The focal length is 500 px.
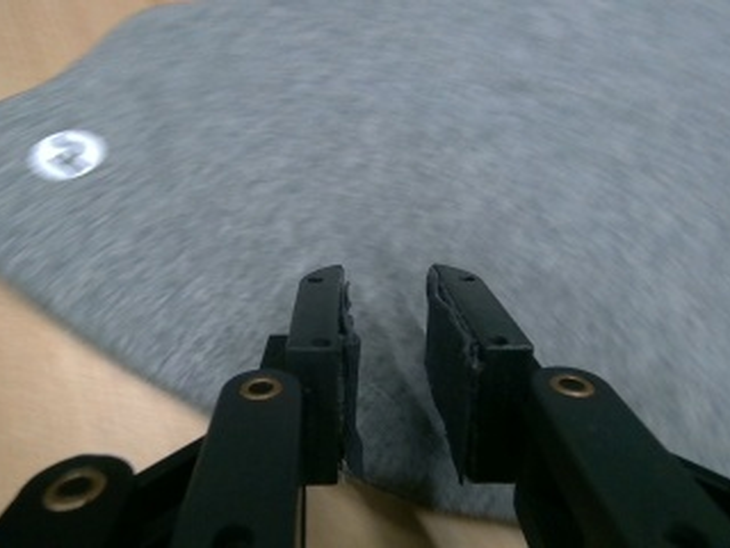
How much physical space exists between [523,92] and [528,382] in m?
0.143

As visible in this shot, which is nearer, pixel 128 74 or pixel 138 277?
pixel 138 277

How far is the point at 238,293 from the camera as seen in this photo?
4.76 inches

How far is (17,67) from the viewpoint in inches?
6.80

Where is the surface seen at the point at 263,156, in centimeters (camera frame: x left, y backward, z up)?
(3.3, -15.9, 3.8)

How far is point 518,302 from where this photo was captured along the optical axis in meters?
0.136

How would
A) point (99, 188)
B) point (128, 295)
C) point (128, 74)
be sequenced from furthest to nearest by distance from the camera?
1. point (128, 74)
2. point (99, 188)
3. point (128, 295)

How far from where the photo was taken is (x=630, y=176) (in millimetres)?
169

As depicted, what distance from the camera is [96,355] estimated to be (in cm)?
11.4

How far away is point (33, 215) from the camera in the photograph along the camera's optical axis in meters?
0.140

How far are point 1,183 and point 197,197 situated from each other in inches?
2.49

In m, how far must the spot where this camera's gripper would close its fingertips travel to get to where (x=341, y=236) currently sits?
0.033

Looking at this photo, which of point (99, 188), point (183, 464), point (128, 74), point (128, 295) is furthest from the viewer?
point (128, 74)

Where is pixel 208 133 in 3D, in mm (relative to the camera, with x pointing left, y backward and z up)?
(52, -162, 47)

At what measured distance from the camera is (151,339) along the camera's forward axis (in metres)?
0.111

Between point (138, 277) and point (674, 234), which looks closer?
point (138, 277)

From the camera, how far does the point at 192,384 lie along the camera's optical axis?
0.106 m

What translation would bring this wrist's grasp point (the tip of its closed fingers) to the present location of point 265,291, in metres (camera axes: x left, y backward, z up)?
(0.029, -0.011, 0.002)

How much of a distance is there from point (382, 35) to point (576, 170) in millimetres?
89

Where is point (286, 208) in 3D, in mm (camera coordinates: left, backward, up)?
(23, -144, 19)

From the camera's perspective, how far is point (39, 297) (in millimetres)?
124

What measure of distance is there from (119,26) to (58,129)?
5.2 centimetres

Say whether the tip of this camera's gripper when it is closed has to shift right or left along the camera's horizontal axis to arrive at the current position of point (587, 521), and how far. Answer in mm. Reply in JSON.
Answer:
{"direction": "right", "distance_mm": 19}

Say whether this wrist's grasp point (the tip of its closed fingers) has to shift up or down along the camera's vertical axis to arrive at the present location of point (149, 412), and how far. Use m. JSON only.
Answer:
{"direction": "down", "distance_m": 0.026}

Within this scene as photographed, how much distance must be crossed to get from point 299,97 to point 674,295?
135 mm

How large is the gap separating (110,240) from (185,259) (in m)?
0.022

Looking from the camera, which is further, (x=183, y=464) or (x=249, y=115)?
(x=249, y=115)
